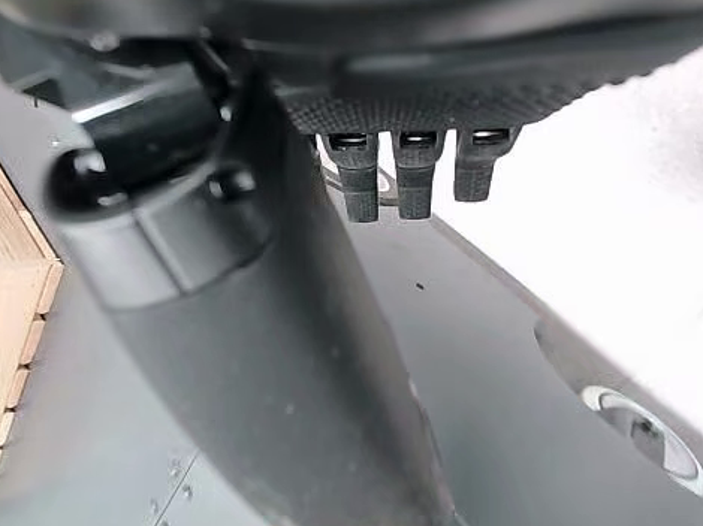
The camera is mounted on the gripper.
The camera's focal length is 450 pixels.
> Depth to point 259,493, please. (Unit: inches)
3.0 inches.
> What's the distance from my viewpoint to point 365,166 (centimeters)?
15.1 centimeters.
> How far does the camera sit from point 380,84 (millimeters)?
65 millimeters.
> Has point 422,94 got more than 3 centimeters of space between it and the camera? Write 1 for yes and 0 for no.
1
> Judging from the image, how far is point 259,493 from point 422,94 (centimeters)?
7.1 centimeters.
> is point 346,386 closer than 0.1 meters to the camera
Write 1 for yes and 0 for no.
1
